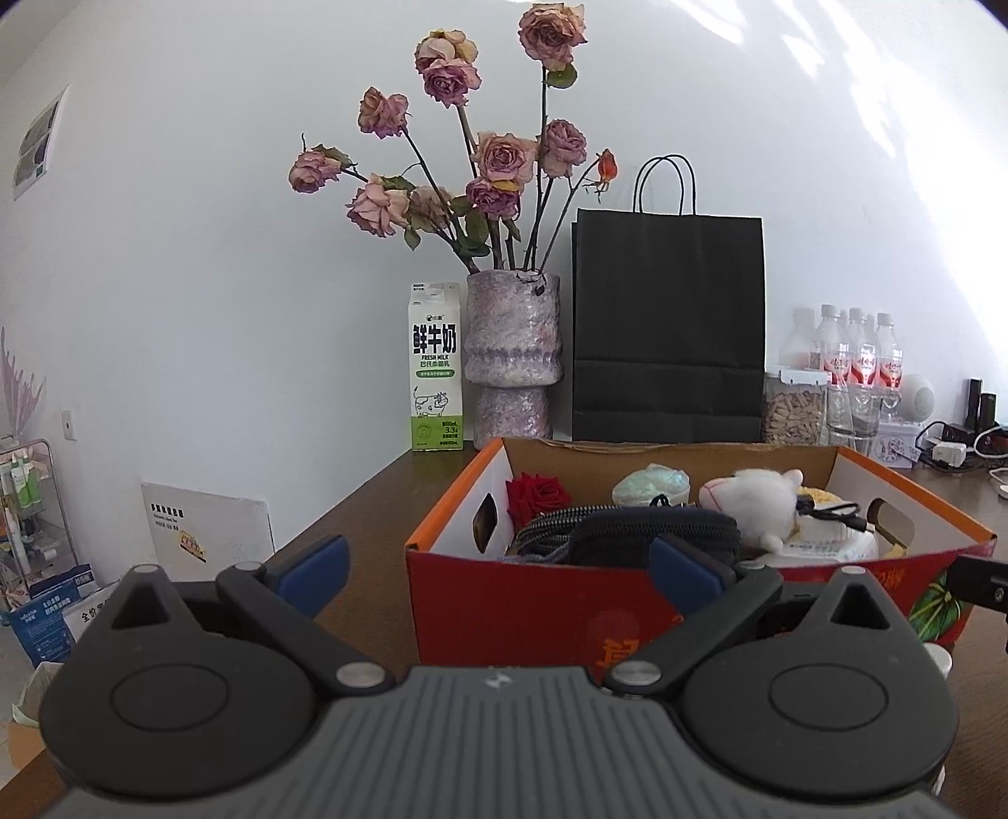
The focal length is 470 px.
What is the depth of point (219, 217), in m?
0.744
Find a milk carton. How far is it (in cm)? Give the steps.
Position in the image: (435, 305)
Endpoints: (434, 284), (436, 449)
Span in pixels = √((436 − 434)² + (449 − 284)²) = 165 px
Real span ≈ 23.2 cm
Distance from the camera = focal length × real span / span in pixels = 470 × 23.2 / 165 = 66.1 cm
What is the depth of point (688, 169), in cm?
60.8
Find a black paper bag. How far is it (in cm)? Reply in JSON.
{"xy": [670, 294], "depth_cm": 55.7}
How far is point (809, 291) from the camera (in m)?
0.609
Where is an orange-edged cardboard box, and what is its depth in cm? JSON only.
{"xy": [481, 610], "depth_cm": 19.3}
